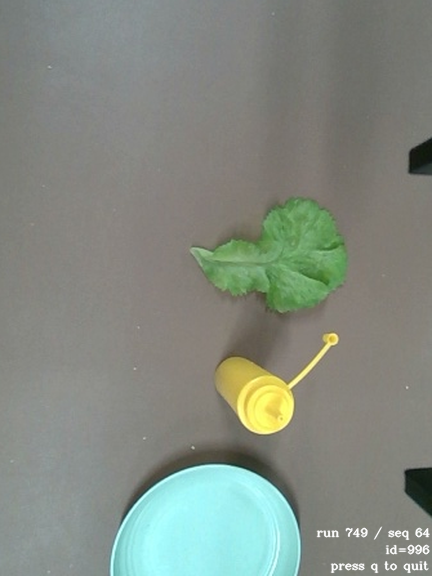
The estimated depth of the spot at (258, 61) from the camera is 537mm.
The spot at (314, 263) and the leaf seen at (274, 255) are 47mm apart.
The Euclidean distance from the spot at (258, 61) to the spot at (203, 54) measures 61mm.
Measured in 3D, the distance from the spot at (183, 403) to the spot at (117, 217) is 208mm.
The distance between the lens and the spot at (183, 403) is 533mm.
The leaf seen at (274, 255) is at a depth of 529mm.
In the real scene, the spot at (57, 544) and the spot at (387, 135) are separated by 568mm, point to point.
